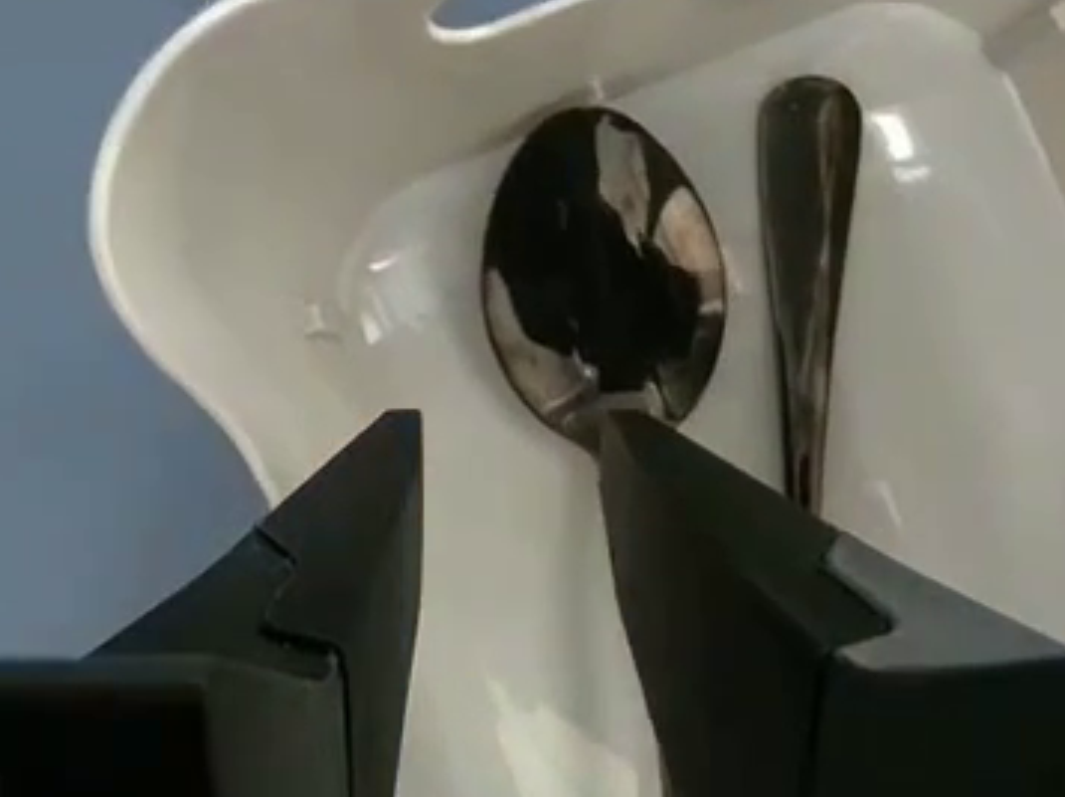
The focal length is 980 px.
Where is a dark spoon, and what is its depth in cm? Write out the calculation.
Location: (604, 302)
Opposite edges: (482, 293), (718, 244)
Size in the image = √((718 - 482)² + (293 - 244)²) = 241 px
Actual size ≈ 3.8 cm
Depth = focal length · actual size / size in the image = 980 · 3.8 / 241 = 15.5 cm
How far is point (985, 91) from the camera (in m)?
0.162
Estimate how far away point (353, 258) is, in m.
0.166
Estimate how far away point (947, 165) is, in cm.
16.2
